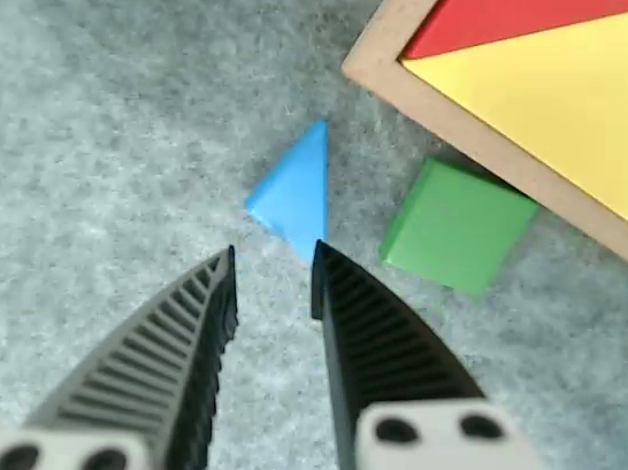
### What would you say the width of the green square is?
Best guess: 3.6 cm.

